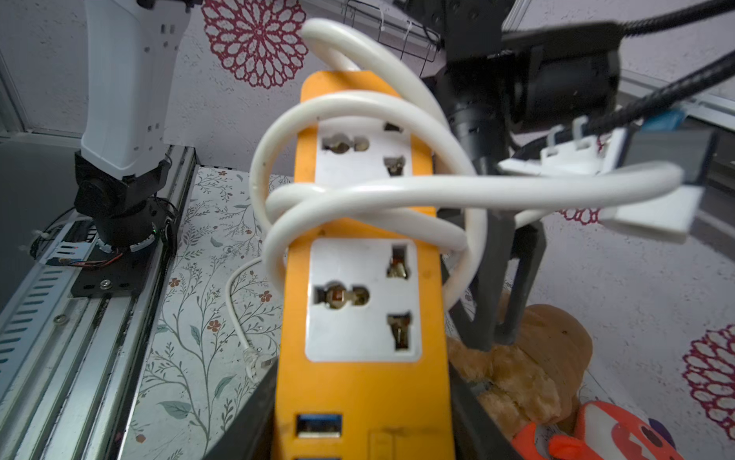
1. please estimate depth for the spot at pixel (95,250)
Report lengths in centimetres. Number only.
37.2
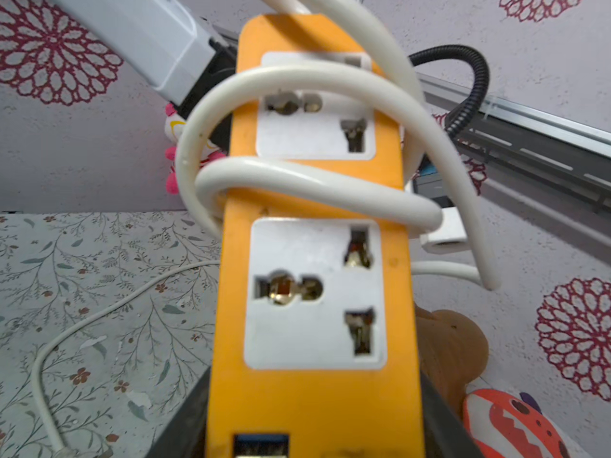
2. please estimate depth for the spot at pixel (220,111)
Report lengths in centimetres. Number only.
8.8
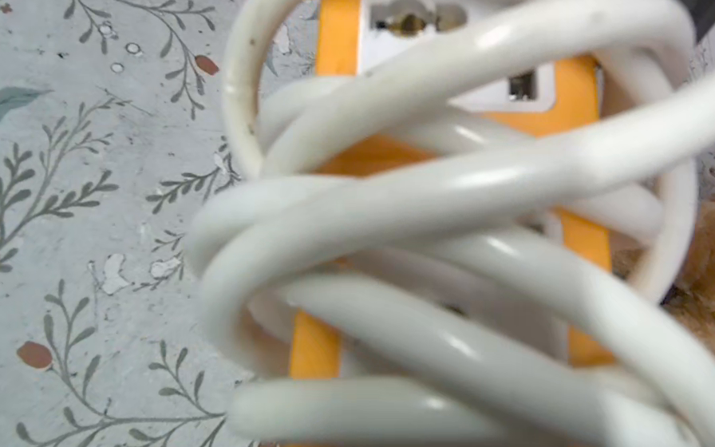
3. please estimate depth for the spot at pixel (709,219)
Report lengths in centimetres. Number only.
29.5
